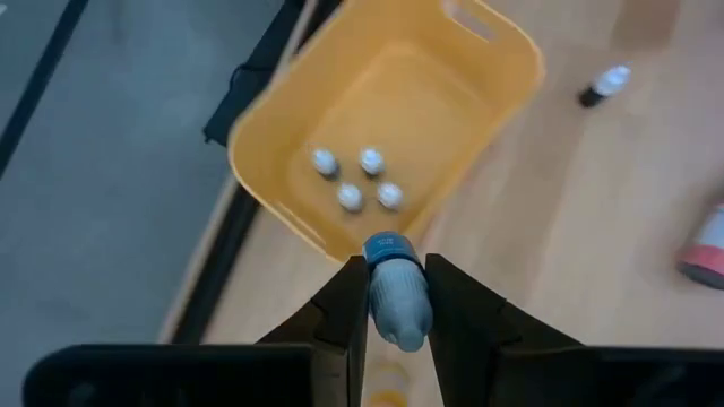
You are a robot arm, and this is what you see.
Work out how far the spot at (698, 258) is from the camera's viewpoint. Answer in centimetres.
28.1
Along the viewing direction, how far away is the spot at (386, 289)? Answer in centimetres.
9.7
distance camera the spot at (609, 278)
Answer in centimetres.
30.1
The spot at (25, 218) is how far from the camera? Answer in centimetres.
119.8
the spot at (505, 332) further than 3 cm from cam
yes
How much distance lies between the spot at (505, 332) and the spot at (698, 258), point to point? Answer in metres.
0.322
